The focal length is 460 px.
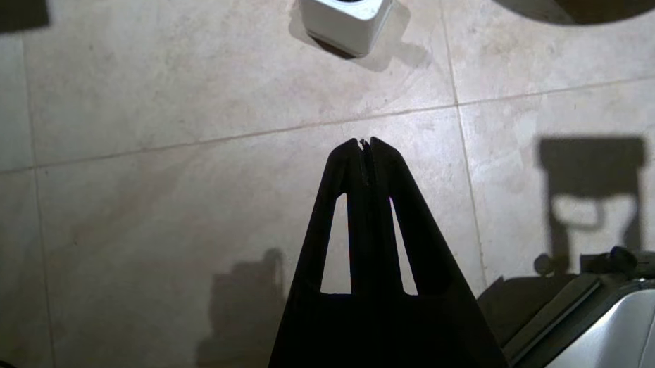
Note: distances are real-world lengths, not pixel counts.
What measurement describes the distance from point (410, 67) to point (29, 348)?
0.670m

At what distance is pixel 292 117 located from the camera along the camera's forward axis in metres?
0.640

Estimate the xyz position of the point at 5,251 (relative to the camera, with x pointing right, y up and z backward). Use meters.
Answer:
(-0.462, -0.097, -0.647)

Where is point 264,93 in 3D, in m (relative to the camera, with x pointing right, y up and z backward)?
(-0.089, 0.128, -0.643)

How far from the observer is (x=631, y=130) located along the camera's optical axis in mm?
623

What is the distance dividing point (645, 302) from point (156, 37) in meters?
0.655

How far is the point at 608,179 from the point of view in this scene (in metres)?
0.621

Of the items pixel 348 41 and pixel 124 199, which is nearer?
pixel 348 41

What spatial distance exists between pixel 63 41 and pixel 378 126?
1.558ft

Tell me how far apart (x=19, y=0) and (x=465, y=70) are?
66.0 centimetres

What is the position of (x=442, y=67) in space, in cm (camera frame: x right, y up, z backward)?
(16.1, 16.5, -63.7)

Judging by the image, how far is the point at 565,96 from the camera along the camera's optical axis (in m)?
0.629

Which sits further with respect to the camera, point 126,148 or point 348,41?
point 126,148

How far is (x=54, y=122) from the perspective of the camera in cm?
65.1

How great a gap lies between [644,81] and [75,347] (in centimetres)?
87.5

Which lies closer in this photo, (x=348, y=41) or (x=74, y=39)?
(x=348, y=41)

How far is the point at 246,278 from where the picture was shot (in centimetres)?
63.2

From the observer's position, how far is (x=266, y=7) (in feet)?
2.129

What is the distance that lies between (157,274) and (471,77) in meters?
0.517

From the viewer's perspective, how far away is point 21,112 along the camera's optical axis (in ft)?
2.145

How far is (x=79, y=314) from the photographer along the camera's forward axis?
640 mm
